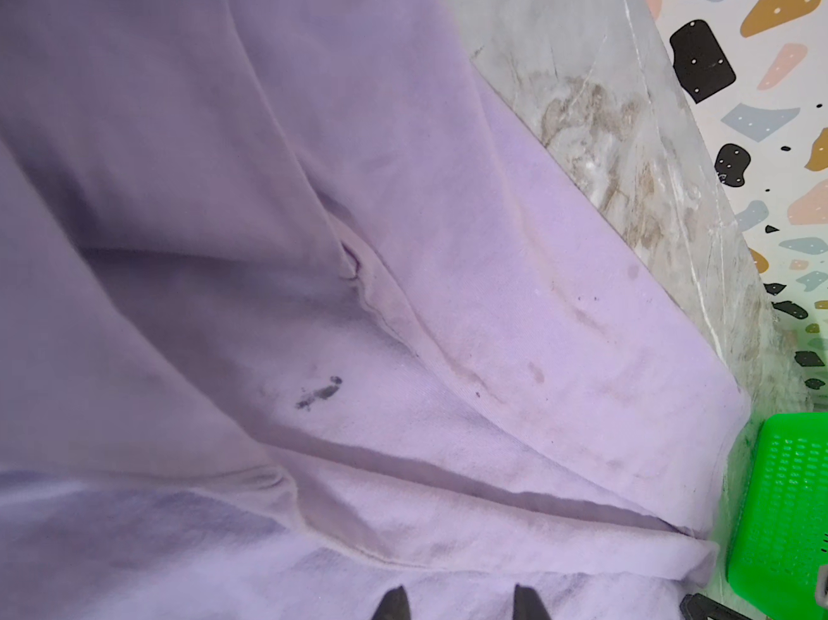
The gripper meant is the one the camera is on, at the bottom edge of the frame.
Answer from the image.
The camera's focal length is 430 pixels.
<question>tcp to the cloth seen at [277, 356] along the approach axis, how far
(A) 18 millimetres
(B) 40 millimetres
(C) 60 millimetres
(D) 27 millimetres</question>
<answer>(C)</answer>
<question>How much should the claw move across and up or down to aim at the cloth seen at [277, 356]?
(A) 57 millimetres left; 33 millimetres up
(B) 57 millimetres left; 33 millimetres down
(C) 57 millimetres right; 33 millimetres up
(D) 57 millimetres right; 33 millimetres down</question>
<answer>(A)</answer>
